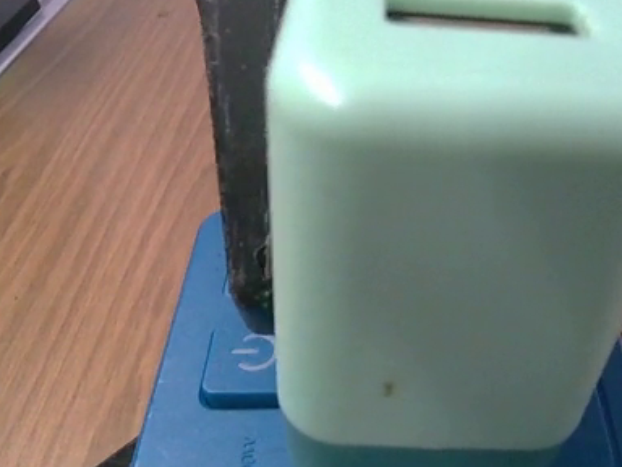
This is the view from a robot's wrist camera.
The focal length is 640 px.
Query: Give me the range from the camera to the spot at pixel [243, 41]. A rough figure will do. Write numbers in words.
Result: six centimetres
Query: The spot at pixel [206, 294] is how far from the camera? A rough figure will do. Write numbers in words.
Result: nine centimetres
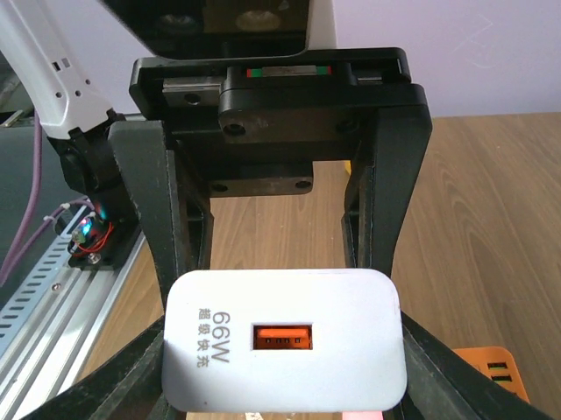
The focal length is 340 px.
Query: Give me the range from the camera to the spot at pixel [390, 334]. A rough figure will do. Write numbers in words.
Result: seven centimetres
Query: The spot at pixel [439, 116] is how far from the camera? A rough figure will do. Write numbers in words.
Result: sixty-two centimetres
